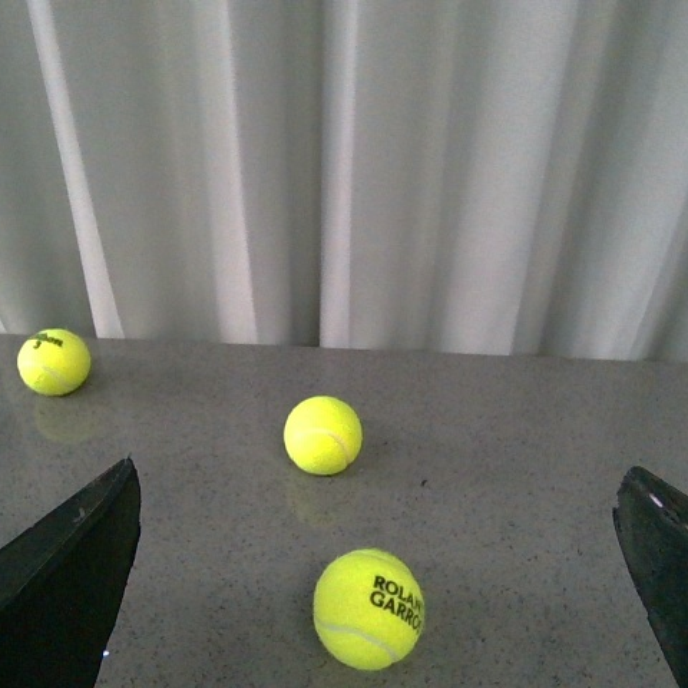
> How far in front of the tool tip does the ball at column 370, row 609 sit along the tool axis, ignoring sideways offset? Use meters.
0.128 m
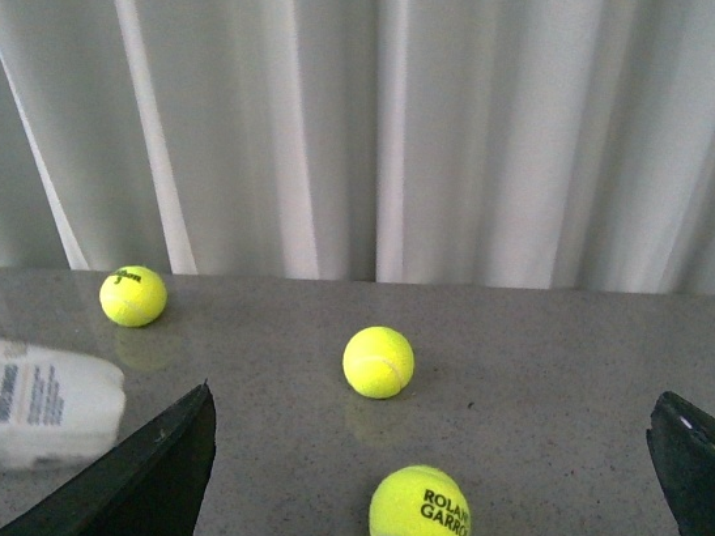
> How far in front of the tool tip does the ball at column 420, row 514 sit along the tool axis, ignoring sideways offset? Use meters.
0.132 m
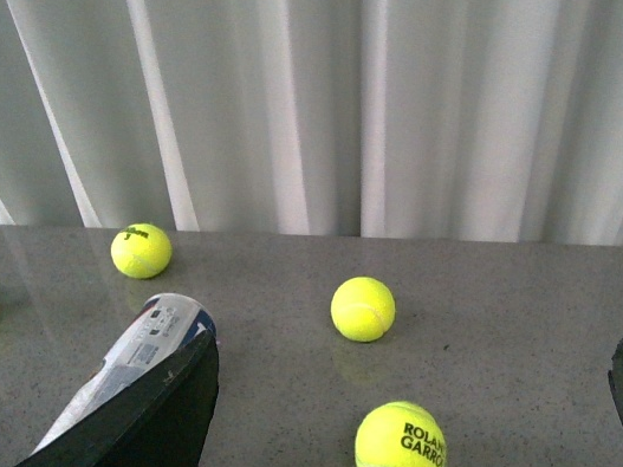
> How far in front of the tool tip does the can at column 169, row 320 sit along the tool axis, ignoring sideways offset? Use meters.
0.234 m
